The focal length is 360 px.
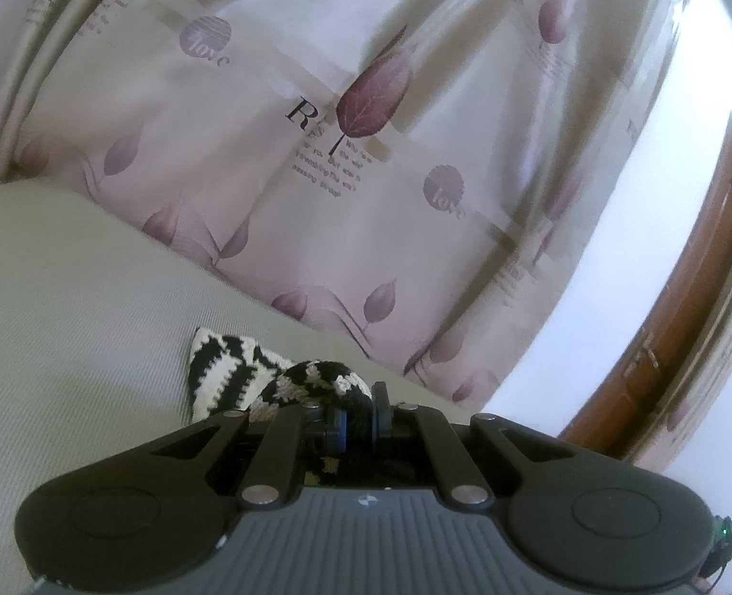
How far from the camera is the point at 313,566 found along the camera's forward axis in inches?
1.65

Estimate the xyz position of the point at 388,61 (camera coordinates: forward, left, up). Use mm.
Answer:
(411, -31, 325)

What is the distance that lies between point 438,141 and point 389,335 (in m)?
0.367

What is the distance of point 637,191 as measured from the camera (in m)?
0.691

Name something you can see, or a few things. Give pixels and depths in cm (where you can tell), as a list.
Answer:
- brown wooden door (682,331)
- small black-and-white striped knitted garment (227,375): 33.0 cm

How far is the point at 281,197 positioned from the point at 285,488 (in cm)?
49.2

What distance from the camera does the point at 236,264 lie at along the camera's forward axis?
0.542 metres

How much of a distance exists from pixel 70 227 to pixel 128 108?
0.693ft

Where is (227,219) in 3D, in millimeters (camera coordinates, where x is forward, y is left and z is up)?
(515, 216, 122)

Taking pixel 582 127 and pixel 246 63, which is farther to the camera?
pixel 582 127

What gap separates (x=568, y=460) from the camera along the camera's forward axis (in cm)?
6.3

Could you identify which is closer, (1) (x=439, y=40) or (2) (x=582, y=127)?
(1) (x=439, y=40)

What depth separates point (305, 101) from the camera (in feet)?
1.592

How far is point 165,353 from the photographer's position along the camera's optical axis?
0.316 meters

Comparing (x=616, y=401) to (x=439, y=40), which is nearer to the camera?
(x=439, y=40)

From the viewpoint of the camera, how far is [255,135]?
48.5 cm

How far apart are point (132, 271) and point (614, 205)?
97.7cm

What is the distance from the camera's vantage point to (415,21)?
39.6 centimetres
